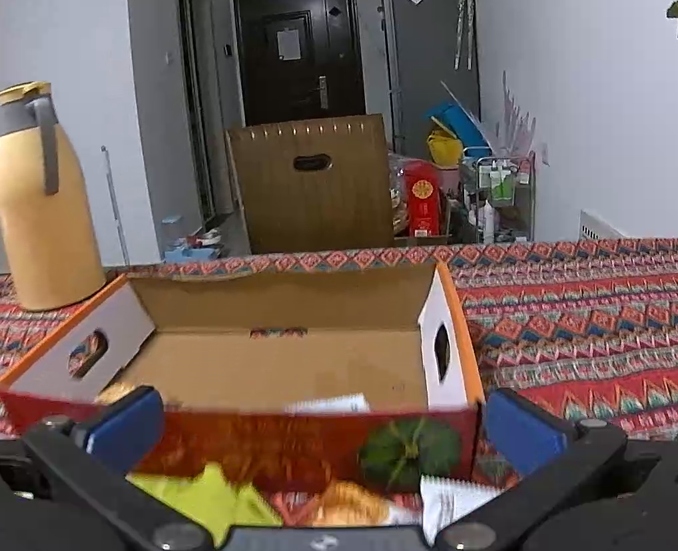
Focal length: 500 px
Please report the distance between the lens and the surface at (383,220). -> About 1.257 metres from the camera.
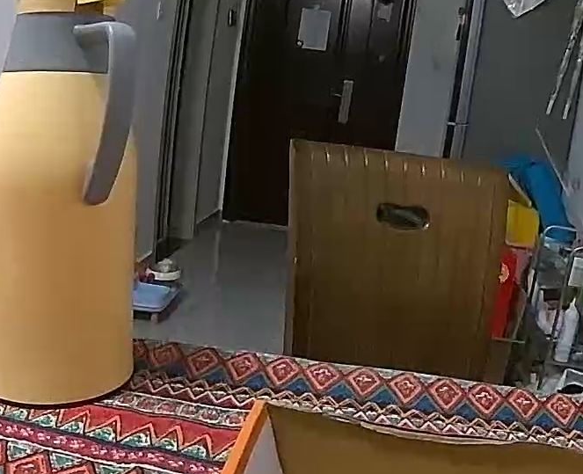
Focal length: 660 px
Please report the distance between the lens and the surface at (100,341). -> About 0.488 metres from the camera.
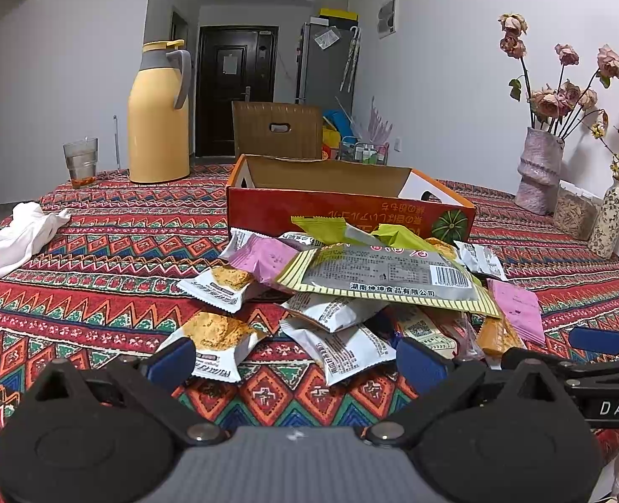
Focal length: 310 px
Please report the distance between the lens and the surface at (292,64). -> About 4.176 metres from the camera.
